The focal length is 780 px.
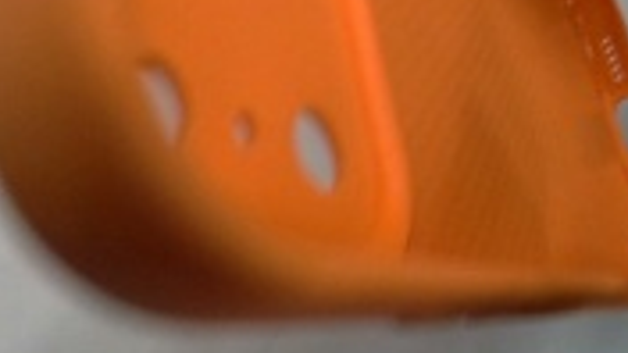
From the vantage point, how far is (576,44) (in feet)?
0.533

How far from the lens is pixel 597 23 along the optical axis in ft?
0.547

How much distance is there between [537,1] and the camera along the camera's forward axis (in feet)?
0.490

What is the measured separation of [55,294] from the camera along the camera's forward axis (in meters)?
0.193

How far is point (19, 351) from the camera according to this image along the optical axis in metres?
0.185

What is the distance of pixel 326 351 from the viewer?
219mm
